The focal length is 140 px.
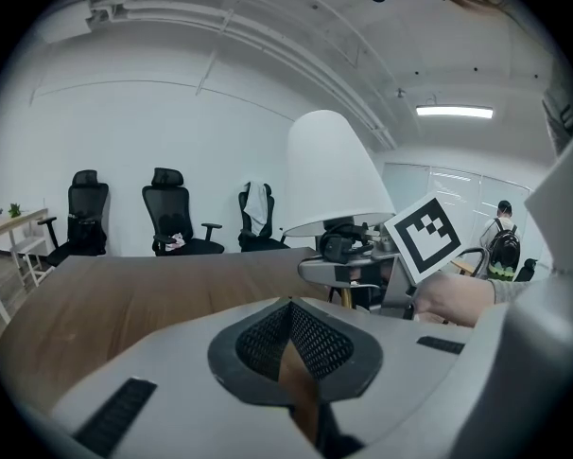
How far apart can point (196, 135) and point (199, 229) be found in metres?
1.03

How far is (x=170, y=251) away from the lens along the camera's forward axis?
3.474 ft

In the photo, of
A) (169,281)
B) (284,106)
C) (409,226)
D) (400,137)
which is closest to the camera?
(409,226)

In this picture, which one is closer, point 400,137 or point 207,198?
point 207,198

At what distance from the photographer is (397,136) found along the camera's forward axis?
242.5 cm

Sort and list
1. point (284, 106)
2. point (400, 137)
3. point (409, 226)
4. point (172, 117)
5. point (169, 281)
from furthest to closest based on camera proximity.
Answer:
1. point (400, 137)
2. point (284, 106)
3. point (172, 117)
4. point (169, 281)
5. point (409, 226)

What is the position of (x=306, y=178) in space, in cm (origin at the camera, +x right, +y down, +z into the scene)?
(2.6, -6.4, 17.3)

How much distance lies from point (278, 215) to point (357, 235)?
186.7cm

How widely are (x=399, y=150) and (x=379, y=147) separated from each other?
0.51m

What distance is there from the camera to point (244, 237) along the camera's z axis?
1.55 m

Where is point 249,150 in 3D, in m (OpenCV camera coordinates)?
(-0.449, -0.953, 1.555)

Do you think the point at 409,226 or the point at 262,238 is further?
the point at 262,238

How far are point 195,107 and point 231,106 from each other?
0.41 meters

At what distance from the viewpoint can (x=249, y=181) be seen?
5.454ft

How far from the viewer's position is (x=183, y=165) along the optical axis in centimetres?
123.0

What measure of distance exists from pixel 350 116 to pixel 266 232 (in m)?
2.84

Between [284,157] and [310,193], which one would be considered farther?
[284,157]

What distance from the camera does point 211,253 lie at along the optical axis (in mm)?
1201

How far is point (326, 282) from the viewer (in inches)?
6.78

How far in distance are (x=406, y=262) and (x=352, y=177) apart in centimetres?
10.6

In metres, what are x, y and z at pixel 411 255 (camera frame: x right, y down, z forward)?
(0.117, 0.024, 0.108)

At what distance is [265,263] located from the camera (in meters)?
0.59

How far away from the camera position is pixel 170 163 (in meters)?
1.15
